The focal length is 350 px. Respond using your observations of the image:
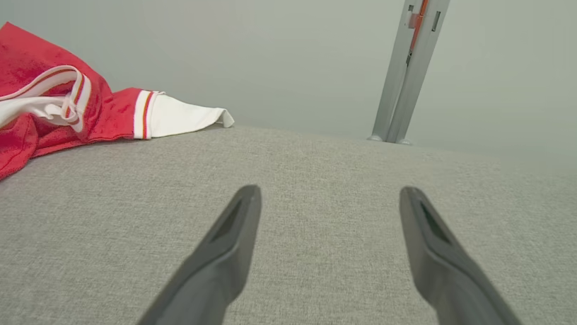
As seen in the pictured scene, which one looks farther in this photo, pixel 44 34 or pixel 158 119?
pixel 44 34

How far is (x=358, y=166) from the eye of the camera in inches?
14.12

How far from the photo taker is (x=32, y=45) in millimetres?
369

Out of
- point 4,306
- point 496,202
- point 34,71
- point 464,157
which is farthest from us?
point 464,157

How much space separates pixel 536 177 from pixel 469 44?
34.6 centimetres

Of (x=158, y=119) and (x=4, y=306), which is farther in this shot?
(x=158, y=119)

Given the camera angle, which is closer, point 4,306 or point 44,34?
point 4,306

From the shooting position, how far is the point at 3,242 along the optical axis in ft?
0.77

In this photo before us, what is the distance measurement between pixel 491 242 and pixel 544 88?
0.57 m

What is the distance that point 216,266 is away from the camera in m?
0.07

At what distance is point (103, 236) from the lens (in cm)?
24.4

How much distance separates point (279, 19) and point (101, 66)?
1.176 ft

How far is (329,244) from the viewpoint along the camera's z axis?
250 millimetres

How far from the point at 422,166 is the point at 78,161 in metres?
0.34

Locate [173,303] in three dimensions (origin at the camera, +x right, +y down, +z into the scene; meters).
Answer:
(-0.022, 0.027, 0.066)

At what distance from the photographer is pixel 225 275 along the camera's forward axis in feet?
0.25

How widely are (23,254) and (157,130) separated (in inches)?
7.27

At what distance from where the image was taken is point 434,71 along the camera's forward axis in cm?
66.0

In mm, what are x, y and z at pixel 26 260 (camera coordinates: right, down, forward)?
(-164, 61, 223)

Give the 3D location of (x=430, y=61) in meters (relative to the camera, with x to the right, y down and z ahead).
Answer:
(0.276, -0.197, 0.651)

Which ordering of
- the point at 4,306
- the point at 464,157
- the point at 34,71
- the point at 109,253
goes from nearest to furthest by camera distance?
the point at 4,306 → the point at 109,253 → the point at 34,71 → the point at 464,157

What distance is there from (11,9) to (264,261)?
726 millimetres

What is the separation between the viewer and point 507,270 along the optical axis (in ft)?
0.79
